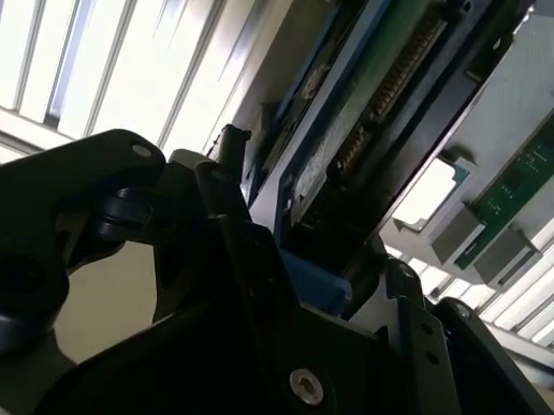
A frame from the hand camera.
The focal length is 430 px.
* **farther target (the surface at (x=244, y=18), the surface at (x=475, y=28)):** The surface at (x=244, y=18).
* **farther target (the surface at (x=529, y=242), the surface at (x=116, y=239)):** The surface at (x=529, y=242).
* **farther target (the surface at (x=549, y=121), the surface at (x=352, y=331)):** The surface at (x=549, y=121).
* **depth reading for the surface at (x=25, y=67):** 9.0 in.
